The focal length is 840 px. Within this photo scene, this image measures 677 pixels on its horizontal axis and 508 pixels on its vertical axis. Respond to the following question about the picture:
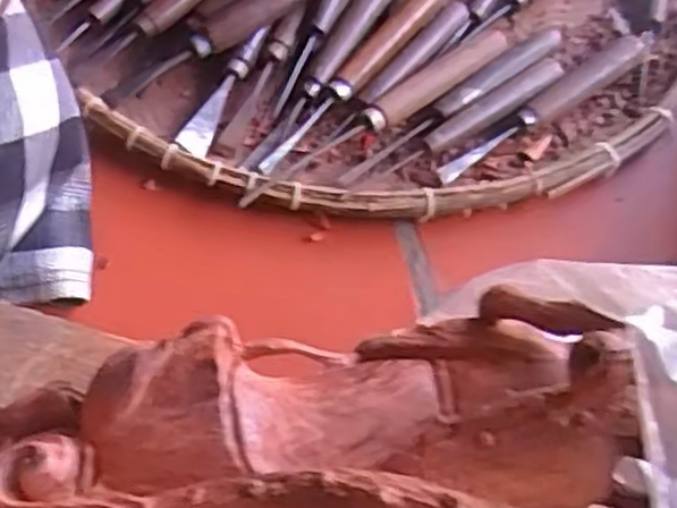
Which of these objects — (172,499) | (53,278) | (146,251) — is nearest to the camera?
(172,499)

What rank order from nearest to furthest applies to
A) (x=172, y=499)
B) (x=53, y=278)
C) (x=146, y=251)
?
(x=172, y=499) < (x=53, y=278) < (x=146, y=251)

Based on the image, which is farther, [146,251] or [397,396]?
[146,251]

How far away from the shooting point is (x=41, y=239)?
454mm

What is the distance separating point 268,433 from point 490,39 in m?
0.38

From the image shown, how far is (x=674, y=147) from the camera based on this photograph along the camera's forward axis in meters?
0.56

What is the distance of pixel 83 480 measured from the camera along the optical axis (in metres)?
0.24

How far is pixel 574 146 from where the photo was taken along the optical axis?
53.2cm

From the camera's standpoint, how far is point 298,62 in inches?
20.74

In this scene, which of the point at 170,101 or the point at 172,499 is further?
the point at 170,101

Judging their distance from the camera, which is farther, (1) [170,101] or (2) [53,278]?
(1) [170,101]

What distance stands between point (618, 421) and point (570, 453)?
44mm

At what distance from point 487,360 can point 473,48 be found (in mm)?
329

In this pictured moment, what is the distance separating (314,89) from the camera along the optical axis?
0.52 metres

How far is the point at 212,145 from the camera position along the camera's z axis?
50.7 cm

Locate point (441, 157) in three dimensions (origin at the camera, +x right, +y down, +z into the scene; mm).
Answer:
(61, -59, 511)

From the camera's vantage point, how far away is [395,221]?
49.5 cm

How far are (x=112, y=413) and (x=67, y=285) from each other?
21.3 centimetres

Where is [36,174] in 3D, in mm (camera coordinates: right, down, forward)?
(-149, -39, 400)

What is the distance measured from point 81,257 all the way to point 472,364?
26.6cm

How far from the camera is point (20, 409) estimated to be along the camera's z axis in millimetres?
259

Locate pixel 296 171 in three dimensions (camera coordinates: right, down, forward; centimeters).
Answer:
(-2.6, -5.0, 50.2)

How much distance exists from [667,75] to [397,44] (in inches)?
7.05
